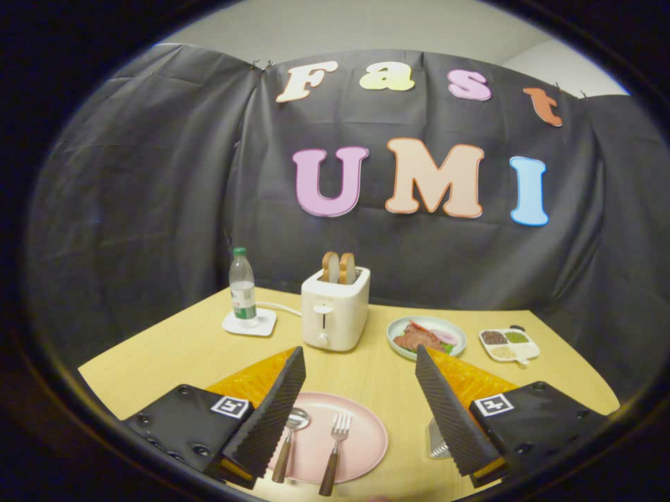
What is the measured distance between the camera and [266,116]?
2.991ft

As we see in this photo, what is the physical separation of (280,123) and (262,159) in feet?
0.709

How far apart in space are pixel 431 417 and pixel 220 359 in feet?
1.471

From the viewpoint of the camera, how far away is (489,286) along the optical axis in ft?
2.309

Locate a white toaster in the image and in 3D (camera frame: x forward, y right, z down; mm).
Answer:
(335, 313), at (467, -2, 151)

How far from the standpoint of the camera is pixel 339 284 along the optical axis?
0.552 meters

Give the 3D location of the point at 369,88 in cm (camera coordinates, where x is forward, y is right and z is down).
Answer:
(74.9, 11.4, -82.1)

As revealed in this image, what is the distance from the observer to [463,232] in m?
0.720

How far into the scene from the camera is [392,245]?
0.810 meters

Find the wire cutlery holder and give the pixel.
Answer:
[437, 440]

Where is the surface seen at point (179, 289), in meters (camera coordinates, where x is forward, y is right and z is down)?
(0.896, -0.753, 0.197)

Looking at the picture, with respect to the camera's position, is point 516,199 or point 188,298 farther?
point 188,298

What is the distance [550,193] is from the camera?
0.568 metres

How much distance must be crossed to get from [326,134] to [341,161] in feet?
0.553

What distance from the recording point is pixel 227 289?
817 mm

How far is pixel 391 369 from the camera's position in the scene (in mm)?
415

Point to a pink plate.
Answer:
(361, 445)

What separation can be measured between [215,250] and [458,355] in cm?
110.9

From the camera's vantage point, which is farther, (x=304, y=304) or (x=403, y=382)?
(x=304, y=304)

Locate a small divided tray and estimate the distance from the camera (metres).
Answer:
[509,344], 0.410 metres

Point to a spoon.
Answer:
[289, 436]

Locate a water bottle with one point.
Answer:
(242, 289)

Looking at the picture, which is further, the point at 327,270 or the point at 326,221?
the point at 326,221
